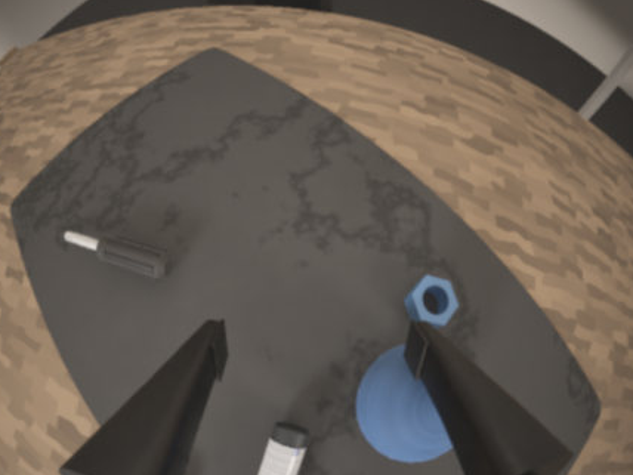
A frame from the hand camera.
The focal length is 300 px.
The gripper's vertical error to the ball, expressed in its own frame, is 2 cm down.
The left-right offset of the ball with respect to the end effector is 3 cm right.
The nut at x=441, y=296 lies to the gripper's right.
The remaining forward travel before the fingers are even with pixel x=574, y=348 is 3 cm.
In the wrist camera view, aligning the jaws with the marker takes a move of 1 cm left and 7 cm down.
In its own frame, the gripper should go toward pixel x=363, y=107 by 5 cm right and 11 cm up.
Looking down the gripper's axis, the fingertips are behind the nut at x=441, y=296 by 5 cm.
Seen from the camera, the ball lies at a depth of 10 cm.
